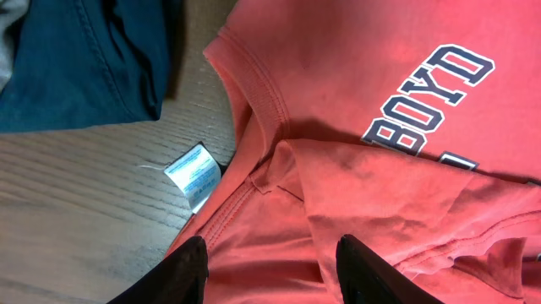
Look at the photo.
<question>Robot, is the pale garment label at 194,172 under 3.2 inches from your finger tips?
(A) Yes (B) No</question>
<answer>B</answer>
<question>how far should the hand go to the side and up or down to be in front of the dark blue garment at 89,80
(A) left 3.6 inches; up 1.7 inches (B) left 3.6 inches; down 1.7 inches (C) right 3.6 inches; up 1.7 inches (D) right 3.6 inches; down 1.7 inches</question>
<answer>A</answer>
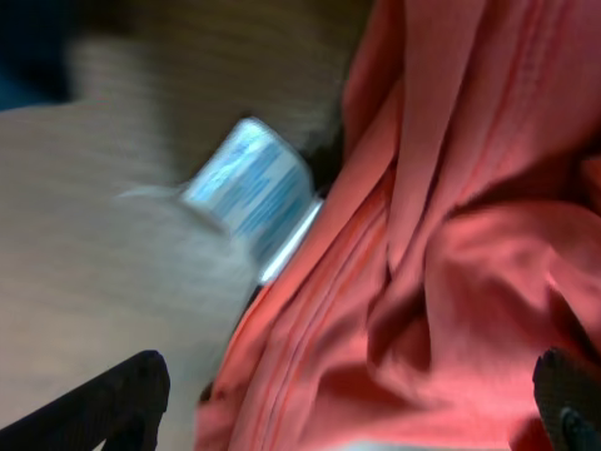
<question>Robot, is the dark blue garment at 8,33 under 2 inches from your finger tips?
(A) No (B) Yes</question>
<answer>A</answer>
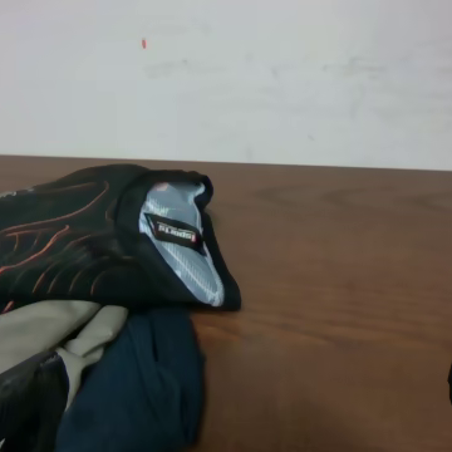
<question>Robot, is the dark blue garment at 133,413 under 5 inches from your finger tips?
(A) No (B) Yes</question>
<answer>A</answer>
